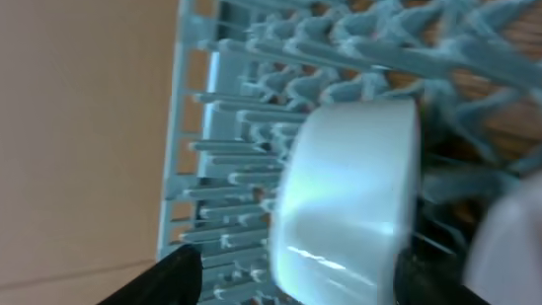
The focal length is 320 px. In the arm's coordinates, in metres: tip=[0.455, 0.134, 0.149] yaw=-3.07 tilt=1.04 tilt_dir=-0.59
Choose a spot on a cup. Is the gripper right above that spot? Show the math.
Cup: at (343, 206)
Spot straight below the gripper: (366, 249)
Error right in the image ≈ -0.008 m
Error up in the image ≈ 0.015 m
Image right, in the arm's axes = (cos(yaw), sin(yaw)) = (cos(-3.07), sin(-3.07)) = (-0.997, -0.072)
Image up, in the arm's axes = (-sin(yaw), cos(yaw)) = (0.072, -0.997)
Move = error right * image right + error up * image up = -0.008 * (-0.997, -0.072) + 0.015 * (0.072, -0.997) = (0.009, -0.014) m
Goal = tip + move = (0.455, 0.134) + (0.009, -0.014) = (0.464, 0.120) m
Distance to move = sqrt(0.009^2 + (-0.014)^2) = 0.017 m
Lined up (within 0.02 m)? 0.017 < 0.02, so yes
